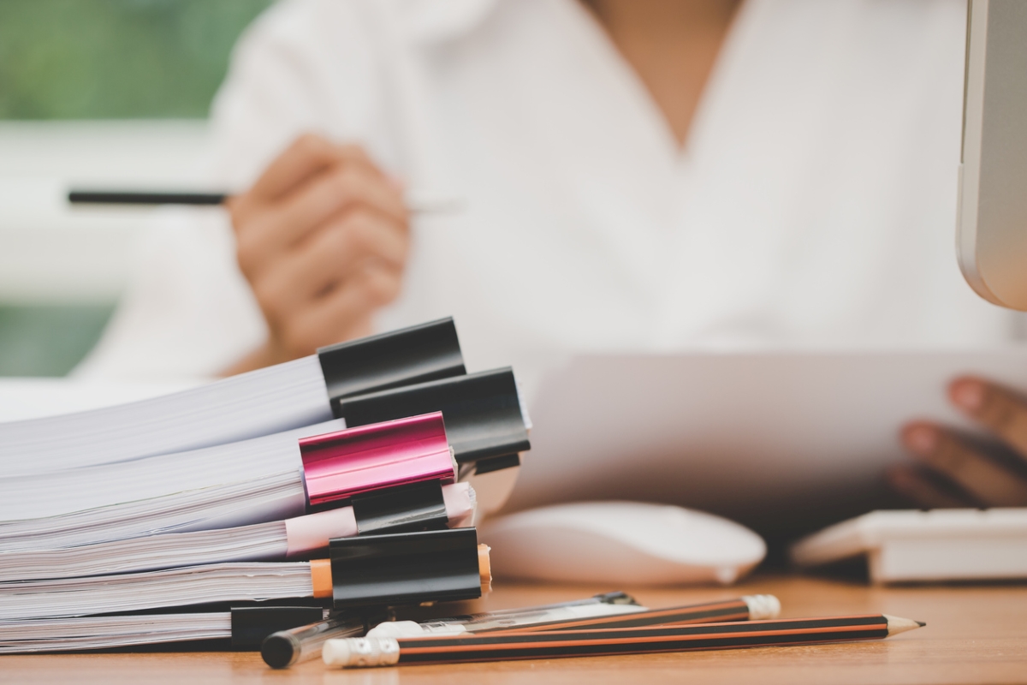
Measured from the camera, the farther of the white computer mouse and the pencil at (x=613, y=639) is the white computer mouse.
Based on the photo, the length of the pink binder clip at (x=376, y=457) is estimated at 4.1 cm.
The maximum extent of the black binder clip at (x=461, y=411) is roughly 5.5 cm.
Based on the photo, the length of the pencil at (x=613, y=639) is estimated at 15.9 cm.
